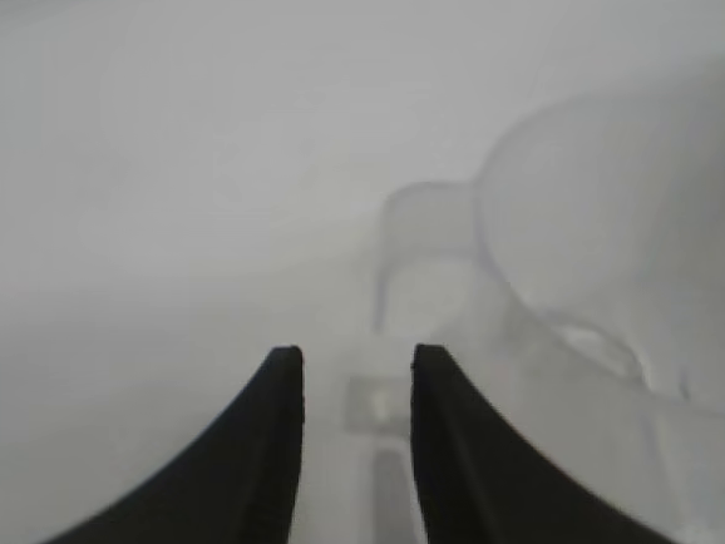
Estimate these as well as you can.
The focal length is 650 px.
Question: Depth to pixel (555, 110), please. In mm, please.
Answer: It's 248 mm away.

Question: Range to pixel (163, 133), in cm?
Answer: Looks like 24.7 cm.

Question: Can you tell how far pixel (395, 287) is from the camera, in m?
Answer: 0.200 m from the camera.

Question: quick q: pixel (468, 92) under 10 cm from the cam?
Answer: No.

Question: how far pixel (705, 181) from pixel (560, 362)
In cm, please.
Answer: Straight line: 9.4 cm.

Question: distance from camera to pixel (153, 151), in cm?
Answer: Around 24.1 cm.

